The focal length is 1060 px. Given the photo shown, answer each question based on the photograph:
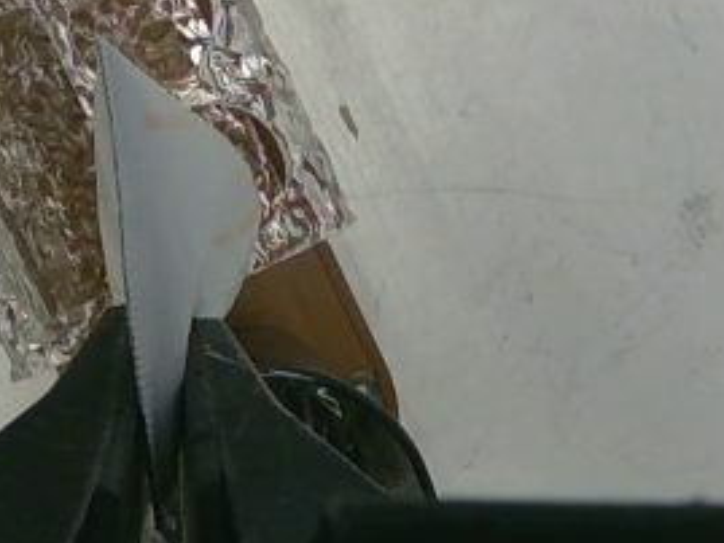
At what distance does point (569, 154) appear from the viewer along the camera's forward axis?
15.47 inches

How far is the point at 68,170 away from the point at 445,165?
0.16 m

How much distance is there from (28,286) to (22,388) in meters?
0.12

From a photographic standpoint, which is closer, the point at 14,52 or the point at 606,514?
the point at 606,514

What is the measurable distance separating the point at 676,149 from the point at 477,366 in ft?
0.34

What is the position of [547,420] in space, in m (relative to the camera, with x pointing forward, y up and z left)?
(0.403, -0.053, -0.065)

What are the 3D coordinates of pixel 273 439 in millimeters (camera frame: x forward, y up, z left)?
(97, -15, 8)

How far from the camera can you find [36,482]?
8.3cm

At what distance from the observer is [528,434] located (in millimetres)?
403

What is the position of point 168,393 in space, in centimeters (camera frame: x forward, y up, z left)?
(12.4, -1.4, 2.3)

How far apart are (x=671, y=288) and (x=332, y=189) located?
17.3 cm

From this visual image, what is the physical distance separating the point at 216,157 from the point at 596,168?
0.810 feet

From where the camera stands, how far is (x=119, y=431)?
9.8 cm

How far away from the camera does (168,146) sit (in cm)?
15.6

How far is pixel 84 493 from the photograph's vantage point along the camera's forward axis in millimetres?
82

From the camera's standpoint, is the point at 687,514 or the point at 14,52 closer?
the point at 687,514

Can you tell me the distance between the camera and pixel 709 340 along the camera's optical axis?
408mm

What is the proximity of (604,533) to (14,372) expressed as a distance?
0.25 meters

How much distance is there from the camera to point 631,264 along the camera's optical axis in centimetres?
40.1

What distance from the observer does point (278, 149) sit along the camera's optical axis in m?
0.27
